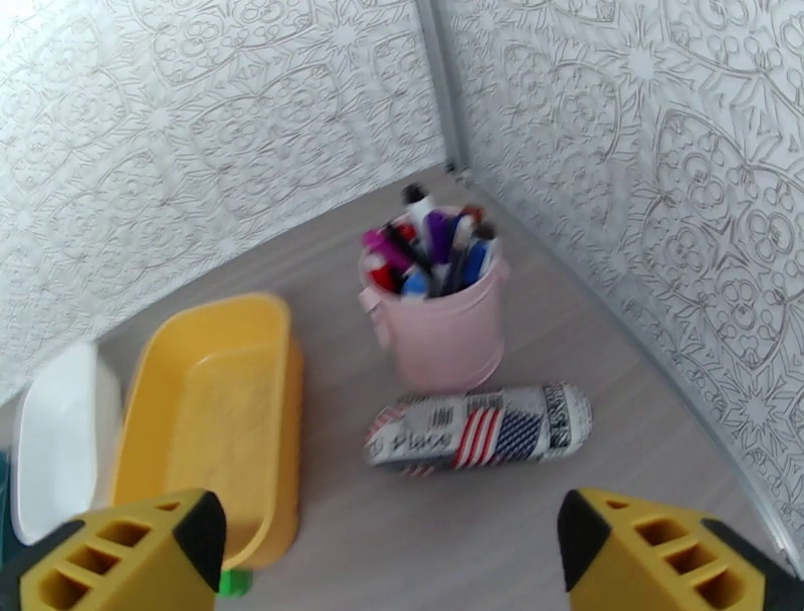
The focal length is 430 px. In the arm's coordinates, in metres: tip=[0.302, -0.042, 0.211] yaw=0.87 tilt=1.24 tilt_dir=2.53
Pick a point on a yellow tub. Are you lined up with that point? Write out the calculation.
Yellow tub: at (213, 418)
Where the gripper would land, going straight down: (479, 583)
Error right in the picture ≈ -0.232 m
Error up in the picture ≈ 0.148 m
Picture right, in the arm's axes = (cos(yaw), sin(yaw)) = (cos(0.87), sin(0.87)) = (0.645, 0.764)
Picture up, in the arm's axes = (-sin(yaw), cos(yaw)) = (-0.764, 0.645)
Move = error right * picture right + error up * picture up = -0.232 * (0.645, 0.764) + 0.148 * (-0.764, 0.645) = (-0.263, -0.082) m
New position = tip + move = (0.302, -0.042) + (-0.263, -0.082) = (0.039, -0.124) m
Length of the move = sqrt((-0.263)^2 + (-0.082)^2) = 0.275 m
Lined up (within 0.02 m)? 0.275 >= 0.02, so no
